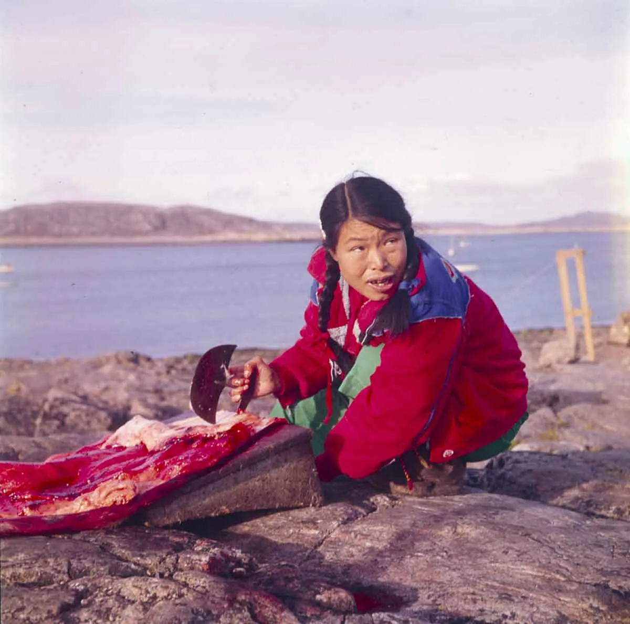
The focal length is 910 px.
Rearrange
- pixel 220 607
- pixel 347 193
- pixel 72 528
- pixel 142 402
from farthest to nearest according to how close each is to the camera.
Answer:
pixel 142 402, pixel 347 193, pixel 72 528, pixel 220 607

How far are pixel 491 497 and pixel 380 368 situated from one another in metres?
0.86

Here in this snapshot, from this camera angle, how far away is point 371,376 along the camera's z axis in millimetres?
3836

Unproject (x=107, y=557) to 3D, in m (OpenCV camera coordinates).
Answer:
(-0.66, 0.78, 2.90)

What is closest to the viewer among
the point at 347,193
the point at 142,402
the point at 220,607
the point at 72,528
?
the point at 220,607

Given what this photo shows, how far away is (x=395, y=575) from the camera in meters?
3.17

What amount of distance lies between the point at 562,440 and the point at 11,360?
8.46 metres

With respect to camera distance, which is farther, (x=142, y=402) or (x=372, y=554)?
(x=142, y=402)

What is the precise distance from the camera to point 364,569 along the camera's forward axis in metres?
3.21

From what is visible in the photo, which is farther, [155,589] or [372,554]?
[372,554]

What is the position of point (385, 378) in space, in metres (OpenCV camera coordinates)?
(0.29, 0.27, 3.71)

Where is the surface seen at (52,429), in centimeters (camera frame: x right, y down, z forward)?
(-199, 89, 692)

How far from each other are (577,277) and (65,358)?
22.2ft

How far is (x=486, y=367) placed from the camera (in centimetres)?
400

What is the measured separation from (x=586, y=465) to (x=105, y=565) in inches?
118

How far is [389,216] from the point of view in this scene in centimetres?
371

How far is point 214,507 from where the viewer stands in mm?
3508

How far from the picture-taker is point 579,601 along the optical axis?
302 centimetres

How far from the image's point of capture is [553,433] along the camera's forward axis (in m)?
6.29

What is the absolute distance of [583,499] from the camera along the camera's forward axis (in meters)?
4.45

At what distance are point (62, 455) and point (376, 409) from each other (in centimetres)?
139

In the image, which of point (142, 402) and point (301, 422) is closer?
point (301, 422)

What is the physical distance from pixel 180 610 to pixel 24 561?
1.80 feet
